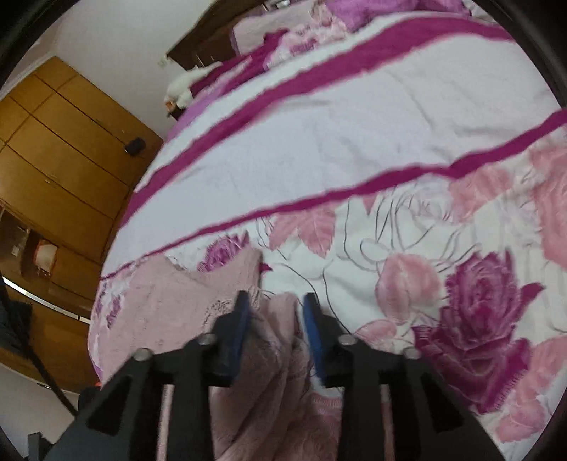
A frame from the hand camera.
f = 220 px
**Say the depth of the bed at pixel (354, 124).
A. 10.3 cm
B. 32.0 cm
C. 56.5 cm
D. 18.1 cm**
D

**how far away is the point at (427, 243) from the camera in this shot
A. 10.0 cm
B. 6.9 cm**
A

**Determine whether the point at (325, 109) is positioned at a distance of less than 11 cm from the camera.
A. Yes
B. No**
B

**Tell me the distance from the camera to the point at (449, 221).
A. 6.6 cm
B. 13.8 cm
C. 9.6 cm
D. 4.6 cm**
C

